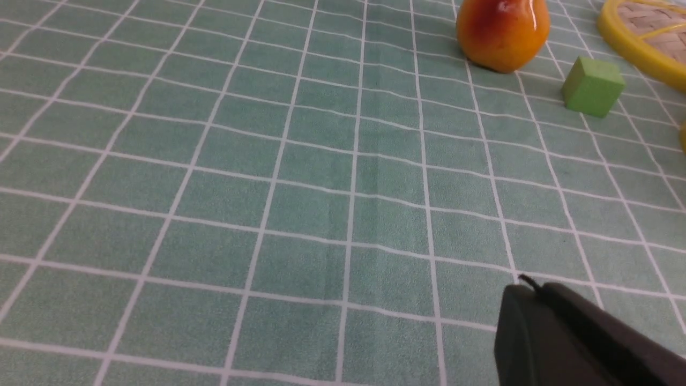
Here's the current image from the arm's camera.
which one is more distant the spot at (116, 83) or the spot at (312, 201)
Farther: the spot at (116, 83)

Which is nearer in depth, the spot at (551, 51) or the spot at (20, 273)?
Pretty sure it's the spot at (20, 273).

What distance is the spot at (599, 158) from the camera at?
About 38.8 centimeters.

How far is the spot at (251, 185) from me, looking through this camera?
That's 29.3 centimeters.

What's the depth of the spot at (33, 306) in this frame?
Close to 21.4 centimeters.

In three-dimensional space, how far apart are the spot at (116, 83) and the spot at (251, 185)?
Close to 13.3 centimeters.

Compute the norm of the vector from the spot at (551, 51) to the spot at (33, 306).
I get 51.1 centimeters.

